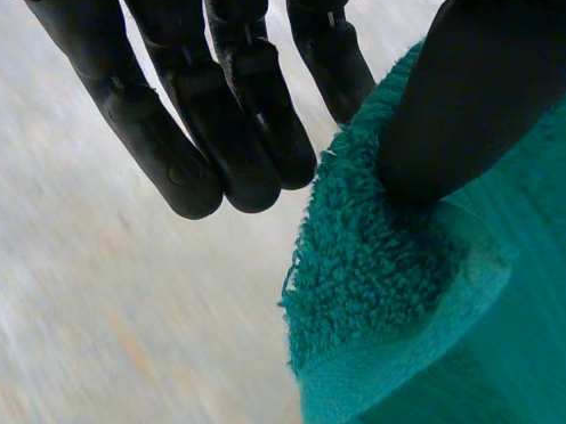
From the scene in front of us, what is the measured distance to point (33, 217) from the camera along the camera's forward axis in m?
0.626

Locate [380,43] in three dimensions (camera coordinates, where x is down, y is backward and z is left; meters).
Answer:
(-0.257, -0.679, -0.149)

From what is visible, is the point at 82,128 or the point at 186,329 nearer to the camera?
the point at 186,329

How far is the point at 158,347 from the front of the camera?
530mm

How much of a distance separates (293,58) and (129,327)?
0.438 meters

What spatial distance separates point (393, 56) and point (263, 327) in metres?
0.439

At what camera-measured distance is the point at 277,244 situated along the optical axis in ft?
1.833

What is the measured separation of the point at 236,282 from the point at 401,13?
0.488 m

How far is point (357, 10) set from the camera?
0.712 m

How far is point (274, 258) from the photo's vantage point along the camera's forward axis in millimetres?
553

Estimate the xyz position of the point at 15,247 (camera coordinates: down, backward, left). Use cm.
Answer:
(4.9, -61.3, 36.0)

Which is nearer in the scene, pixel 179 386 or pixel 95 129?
pixel 179 386

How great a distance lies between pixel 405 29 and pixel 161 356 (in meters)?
0.580

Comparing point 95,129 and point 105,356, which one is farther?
point 95,129

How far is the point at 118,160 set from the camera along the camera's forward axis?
0.635 metres

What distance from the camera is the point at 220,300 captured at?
1.770ft

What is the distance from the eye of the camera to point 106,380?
20.73 inches
